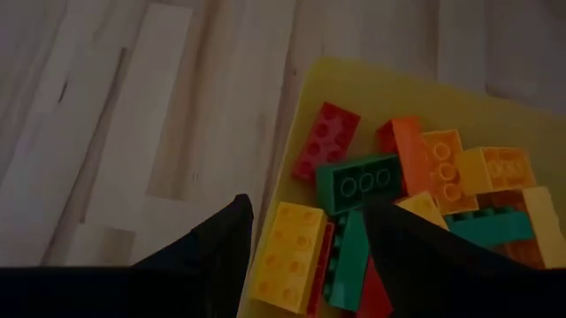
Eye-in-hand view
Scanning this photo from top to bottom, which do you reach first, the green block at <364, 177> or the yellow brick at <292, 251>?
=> the green block
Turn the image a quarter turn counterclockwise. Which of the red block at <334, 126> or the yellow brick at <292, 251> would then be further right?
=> the yellow brick
